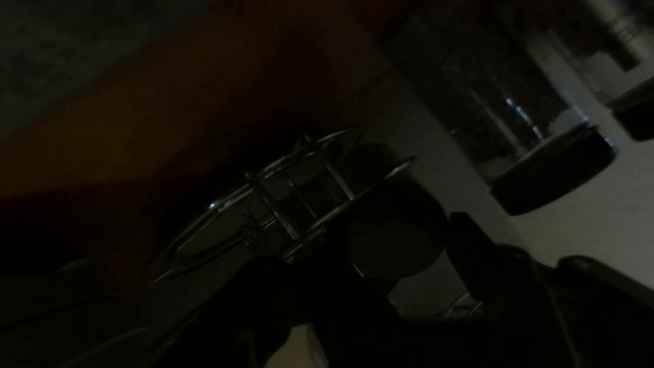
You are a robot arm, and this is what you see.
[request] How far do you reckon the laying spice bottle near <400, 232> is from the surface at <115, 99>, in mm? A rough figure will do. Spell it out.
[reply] one hundred thirteen millimetres
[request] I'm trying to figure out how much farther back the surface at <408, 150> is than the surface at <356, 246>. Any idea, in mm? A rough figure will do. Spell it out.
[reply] one hundred forty-three millimetres
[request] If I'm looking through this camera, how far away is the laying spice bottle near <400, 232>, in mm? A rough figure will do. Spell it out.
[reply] one hundred fifty-seven millimetres
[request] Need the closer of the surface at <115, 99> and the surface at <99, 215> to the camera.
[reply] the surface at <115, 99>
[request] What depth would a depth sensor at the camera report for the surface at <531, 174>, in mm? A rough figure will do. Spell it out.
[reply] one hundred thirty-seven millimetres
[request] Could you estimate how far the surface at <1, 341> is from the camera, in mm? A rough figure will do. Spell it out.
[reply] eighty-one millimetres
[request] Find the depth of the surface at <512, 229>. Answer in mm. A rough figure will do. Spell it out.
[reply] three hundred seven millimetres
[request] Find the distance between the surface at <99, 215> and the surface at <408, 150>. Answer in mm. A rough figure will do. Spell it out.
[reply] two hundred twenty-three millimetres
